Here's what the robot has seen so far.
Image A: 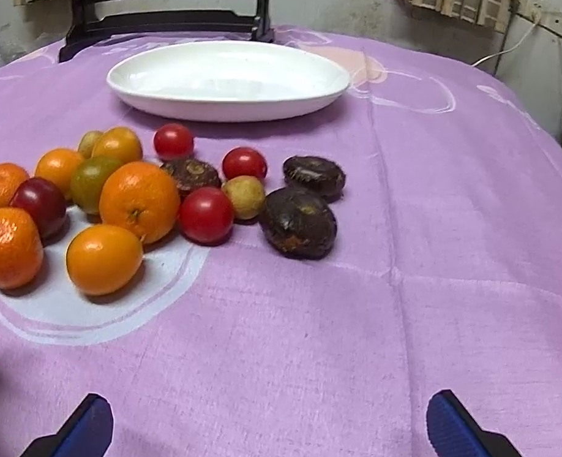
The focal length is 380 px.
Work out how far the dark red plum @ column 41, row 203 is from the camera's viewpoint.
Somewhere near 18.6 cm.
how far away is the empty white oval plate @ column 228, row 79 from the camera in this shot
That's 42.0 cm.
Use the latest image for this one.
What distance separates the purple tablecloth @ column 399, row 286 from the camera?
About 19.3 cm.
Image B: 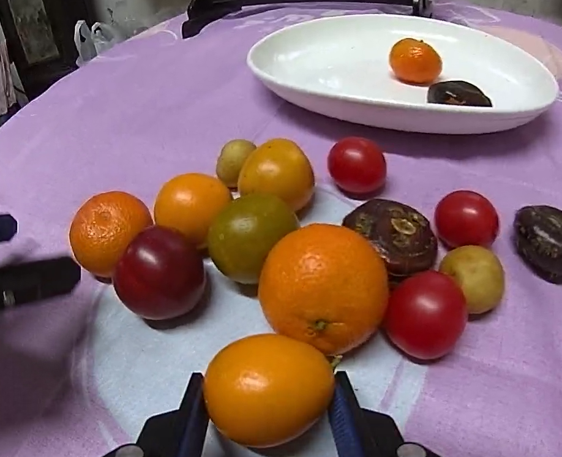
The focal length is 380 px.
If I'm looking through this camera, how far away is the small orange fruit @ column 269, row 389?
9.2 cm, roughly.
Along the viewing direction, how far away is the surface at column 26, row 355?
I'd estimate 14.9 cm.
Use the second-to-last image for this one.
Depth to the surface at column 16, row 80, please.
That's 43.3 cm.
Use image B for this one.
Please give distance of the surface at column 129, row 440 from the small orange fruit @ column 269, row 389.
Approximately 6.9 cm.
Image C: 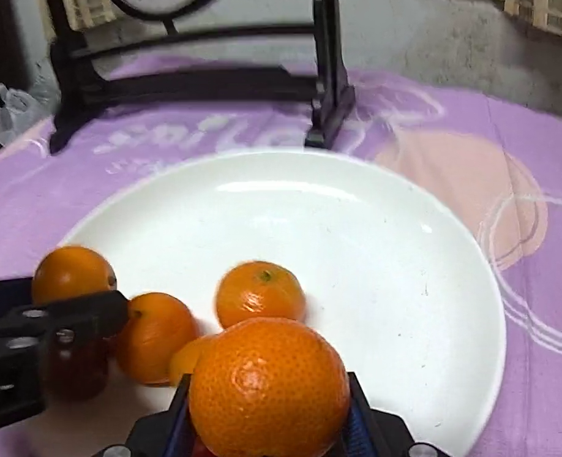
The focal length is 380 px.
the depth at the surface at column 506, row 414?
14.1 cm or so.
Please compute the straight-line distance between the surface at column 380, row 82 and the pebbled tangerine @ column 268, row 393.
roughly 43.7 cm
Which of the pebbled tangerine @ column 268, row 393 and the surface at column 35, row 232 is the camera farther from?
That's the surface at column 35, row 232.
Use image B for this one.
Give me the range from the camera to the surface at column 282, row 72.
Looks like 30.9 cm.
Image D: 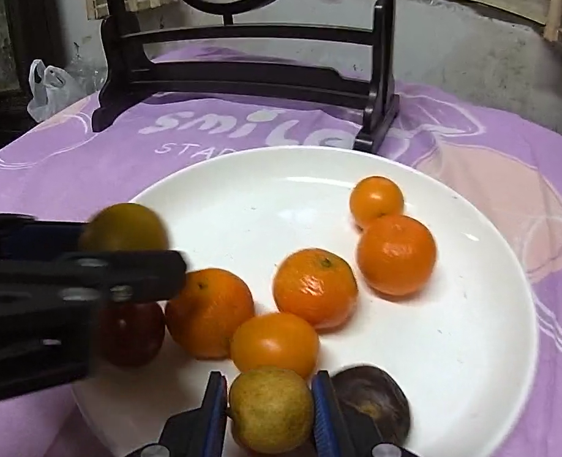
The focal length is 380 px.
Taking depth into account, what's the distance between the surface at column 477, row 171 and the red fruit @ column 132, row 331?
approx 29.7 cm
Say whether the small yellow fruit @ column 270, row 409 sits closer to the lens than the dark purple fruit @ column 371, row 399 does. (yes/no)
Yes
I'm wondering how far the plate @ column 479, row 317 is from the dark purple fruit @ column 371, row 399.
Looks like 9.6 cm.
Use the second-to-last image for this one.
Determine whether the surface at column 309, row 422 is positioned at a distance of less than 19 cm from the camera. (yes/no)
Yes
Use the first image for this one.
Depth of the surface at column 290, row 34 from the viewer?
About 62.4 cm.
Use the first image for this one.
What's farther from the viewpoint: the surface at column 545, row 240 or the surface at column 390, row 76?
My answer is the surface at column 390, row 76.
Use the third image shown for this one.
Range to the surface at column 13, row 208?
I'd say 31.5 cm.
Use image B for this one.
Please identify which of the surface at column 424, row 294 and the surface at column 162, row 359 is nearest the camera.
The surface at column 424, row 294 sits closer.
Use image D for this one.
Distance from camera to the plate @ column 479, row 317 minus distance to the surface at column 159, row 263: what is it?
It's 6.5 cm farther away.
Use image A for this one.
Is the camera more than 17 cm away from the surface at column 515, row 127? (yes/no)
Yes
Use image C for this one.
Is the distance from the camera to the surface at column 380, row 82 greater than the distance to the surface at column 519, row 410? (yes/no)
Yes
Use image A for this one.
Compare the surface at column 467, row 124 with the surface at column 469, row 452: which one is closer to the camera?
That would be the surface at column 469, row 452.
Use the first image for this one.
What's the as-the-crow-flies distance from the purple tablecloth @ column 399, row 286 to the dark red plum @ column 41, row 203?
It's about 20.6 cm.
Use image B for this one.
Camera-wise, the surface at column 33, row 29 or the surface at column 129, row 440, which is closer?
Pretty sure it's the surface at column 129, row 440.
